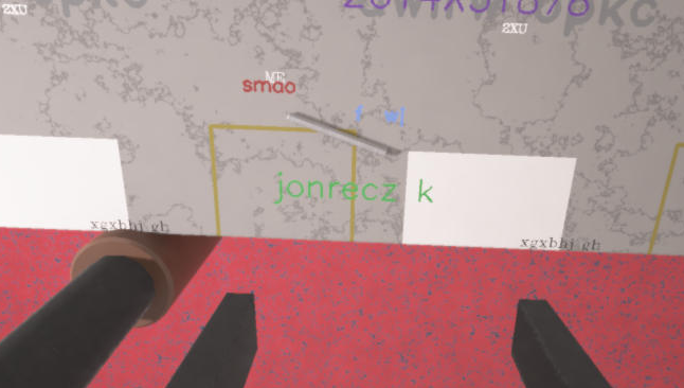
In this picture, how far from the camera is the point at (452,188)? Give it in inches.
15.3 in
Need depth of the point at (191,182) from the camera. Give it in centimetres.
40.3 cm
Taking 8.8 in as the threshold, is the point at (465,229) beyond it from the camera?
yep
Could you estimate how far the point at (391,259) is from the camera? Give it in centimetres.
138.9 cm
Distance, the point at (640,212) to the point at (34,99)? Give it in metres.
0.500 m
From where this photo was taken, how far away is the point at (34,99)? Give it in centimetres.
38.9 cm
